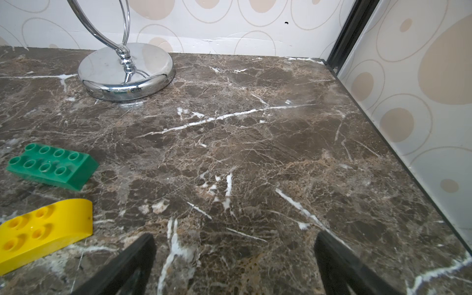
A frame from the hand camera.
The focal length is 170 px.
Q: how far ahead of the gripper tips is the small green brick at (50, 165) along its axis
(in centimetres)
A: I'd say 7 centimetres.
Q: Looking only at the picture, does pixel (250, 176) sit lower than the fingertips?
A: No.
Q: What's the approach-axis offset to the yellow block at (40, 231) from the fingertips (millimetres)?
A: The yellow block at (40, 231): 25 millimetres.
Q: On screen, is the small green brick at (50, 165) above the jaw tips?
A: Yes.
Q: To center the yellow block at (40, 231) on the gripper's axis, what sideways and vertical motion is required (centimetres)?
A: The gripper should go 16 centimetres to the left and 3 centimetres down.
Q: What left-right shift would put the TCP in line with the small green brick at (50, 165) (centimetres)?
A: It comes to 18 centimetres to the left.
